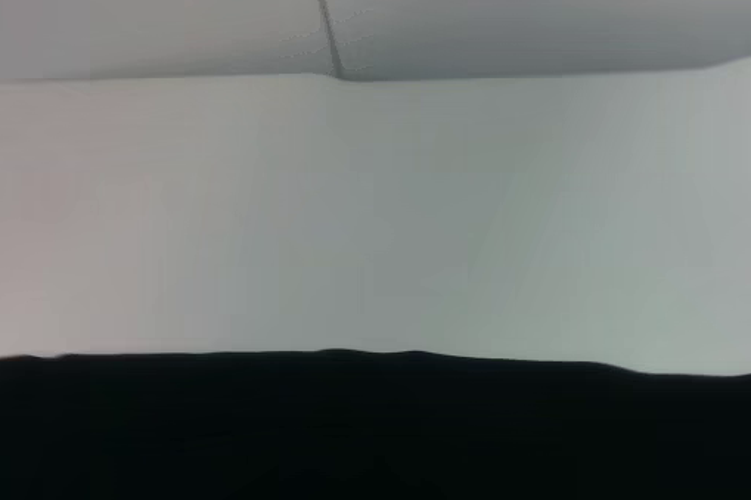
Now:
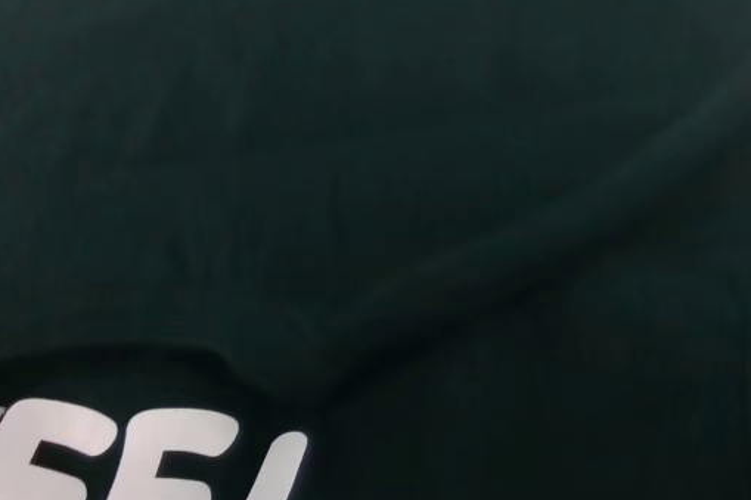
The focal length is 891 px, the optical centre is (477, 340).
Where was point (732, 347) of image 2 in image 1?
out of view
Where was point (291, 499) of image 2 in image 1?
out of view
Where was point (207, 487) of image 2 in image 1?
out of view
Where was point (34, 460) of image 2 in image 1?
out of view
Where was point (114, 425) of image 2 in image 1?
out of view
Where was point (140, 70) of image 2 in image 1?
out of view
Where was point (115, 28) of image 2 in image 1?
out of view
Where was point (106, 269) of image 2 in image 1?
out of view
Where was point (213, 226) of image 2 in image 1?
out of view
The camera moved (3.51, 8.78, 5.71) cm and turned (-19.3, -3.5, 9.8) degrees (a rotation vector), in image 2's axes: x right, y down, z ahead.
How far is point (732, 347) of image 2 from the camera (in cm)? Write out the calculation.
Match in image 1: out of view, so can't triangulate
Estimated depth ≈ 22.7 cm
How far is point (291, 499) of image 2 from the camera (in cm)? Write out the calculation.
Match in image 1: out of view, so can't triangulate
Estimated depth ≈ 24.5 cm
